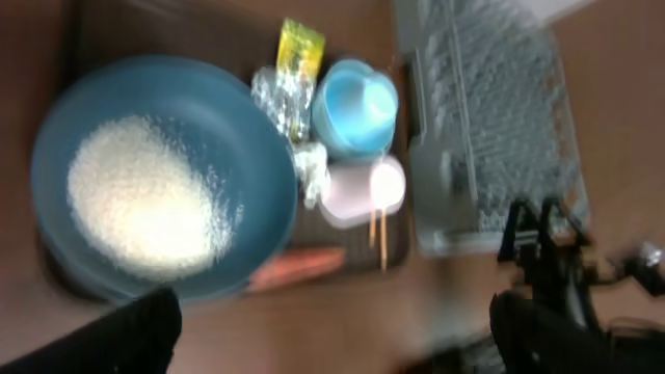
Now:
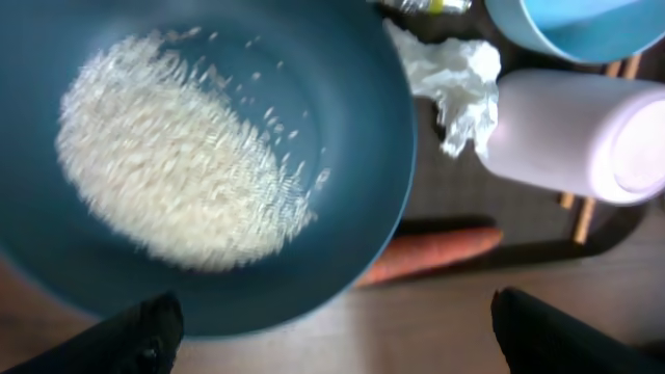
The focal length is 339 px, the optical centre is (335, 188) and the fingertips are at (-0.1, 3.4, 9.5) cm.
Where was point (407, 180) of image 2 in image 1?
[290, 217]
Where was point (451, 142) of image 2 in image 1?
[308, 200]
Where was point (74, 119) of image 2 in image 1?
[87, 153]
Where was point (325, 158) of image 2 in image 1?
[241, 198]
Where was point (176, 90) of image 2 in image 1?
[156, 147]
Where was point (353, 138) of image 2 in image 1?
[259, 186]
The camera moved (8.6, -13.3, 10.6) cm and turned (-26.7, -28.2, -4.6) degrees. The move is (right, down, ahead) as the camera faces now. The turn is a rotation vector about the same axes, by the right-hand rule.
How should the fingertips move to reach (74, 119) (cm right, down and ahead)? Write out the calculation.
Same point in image 1: (87, 153)
Lens distortion: small
With the camera's turn undone = (87, 153) rotated by (26.7, 28.2, 4.6) degrees = (279, -18)
Disparity in x = 279 - 74 = 205 px
Pixels from centre = 279 - 335 = -56 px
Depth = (focal length · move right - pixels from centre · move ahead) / disparity = (339 · 8.6 - (-56) · 10.6) / 205 = (2915.4 - (-593.6)) / 205 = 3509 / 205 = 17.1 cm
Right of the camera ≈ -13.4 cm
Down from the camera ≈ -3.5 cm
Offset = (right, down, depth) - fingertips = (-13.4, -3.5, 17.1) - (-0.1, 3.4, 9.5) = (-13.3, -6.9, 7.6) cm
Would closing now pinch that exact spot? no
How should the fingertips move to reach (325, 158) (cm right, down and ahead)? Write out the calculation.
Same point in image 1: (241, 198)
Lens distortion: small
With the camera's turn undone = (241, 198) rotated by (26.7, 28.2, 4.6) degrees = (420, 26)
Disparity in y = 26 - 158 = -132 px
Pixels from centre = 26 - 188 = -162 px
Depth = (focal length · move down - pixels from centre · move ahead) / disparity = (339 · (-13.3) - (-162) · 10.6) / (-132) = (-4508.7 - (-1717.2)) / (-132) = -2791.5 / (-132) = 21.1 cm
Right of the camera = (x - centre x) · depth / focal length = (325 - 335) · 21.1 / 339 = -0.6 cm
Down from the camera = (y - centre y) · depth / focal length = (158 - 188) · 21.1 / 339 = -1.9 cm
Offset = (right, down, depth) - fingertips = (-0.6, -1.9, 21.1) - (-0.1, 3.4, 9.5) = (-0.5, -5.3, 11.6) cm
Would closing now pinch that exact spot? no
